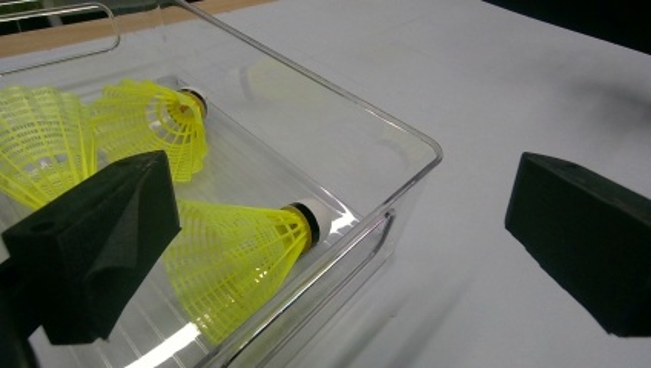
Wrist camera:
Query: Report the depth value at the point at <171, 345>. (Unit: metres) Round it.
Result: 0.15
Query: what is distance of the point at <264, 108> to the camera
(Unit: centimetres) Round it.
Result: 28
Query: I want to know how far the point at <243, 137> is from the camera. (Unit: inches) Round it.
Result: 10
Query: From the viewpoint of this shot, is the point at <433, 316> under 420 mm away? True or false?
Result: true
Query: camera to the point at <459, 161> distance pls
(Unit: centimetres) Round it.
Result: 26
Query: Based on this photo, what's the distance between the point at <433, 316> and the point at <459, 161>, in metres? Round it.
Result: 0.14
